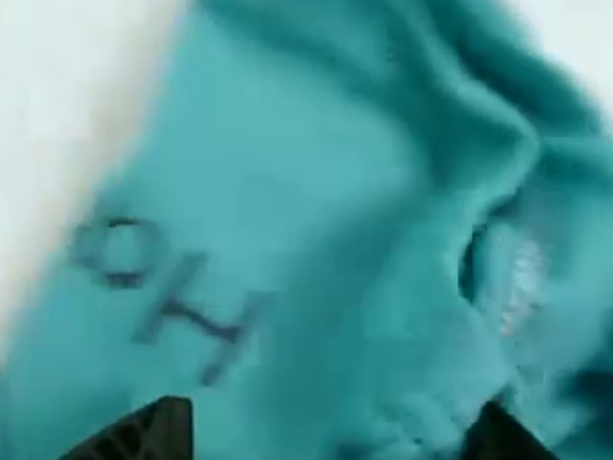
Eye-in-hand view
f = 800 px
| camera-to-spot at pixel column 36, row 179 distance | 18.2 cm |
| the spot at pixel column 27, row 29 camera range | 18.1 cm |
| viewer distance to the spot at pixel column 49, row 136 | 18.1 cm |
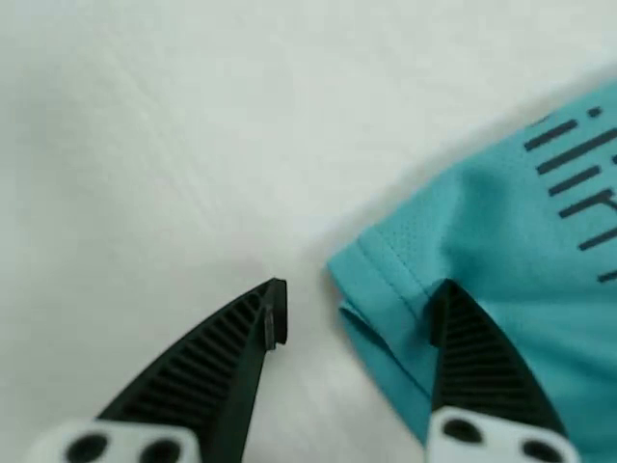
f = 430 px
| camera-to-spot at pixel column 274, row 367 distance | 14.4 cm |
| the spot at pixel column 109, row 172 camera range | 14.2 cm |
| viewer distance to the spot at pixel column 295, row 87 | 12.4 cm |
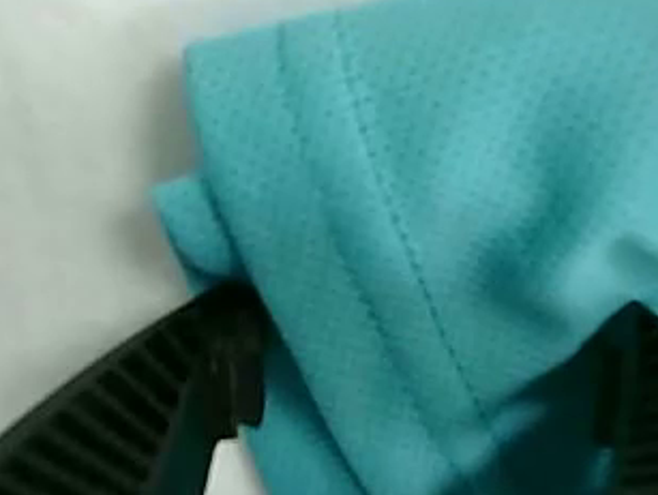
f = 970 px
| camera-to-spot at pixel column 88, row 69 distance | 12.1 cm |
| the spot at pixel column 534, row 110 camera range | 11.4 cm |
| viewer distance to the spot at pixel column 654, row 440 | 10.0 cm |
